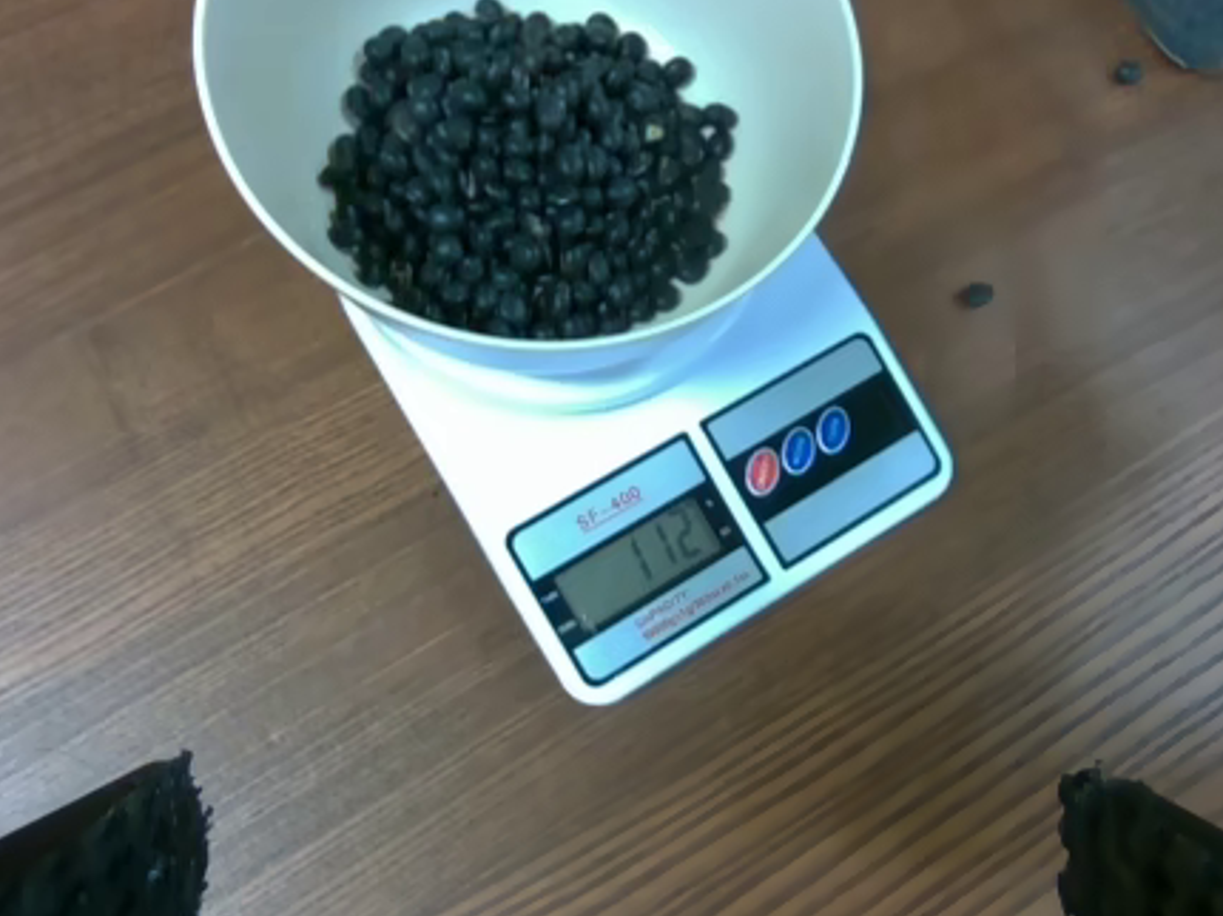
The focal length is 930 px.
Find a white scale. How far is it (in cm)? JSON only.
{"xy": [666, 493], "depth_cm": 29.6}
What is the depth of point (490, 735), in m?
0.294
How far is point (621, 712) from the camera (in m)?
0.301
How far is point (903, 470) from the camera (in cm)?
31.2
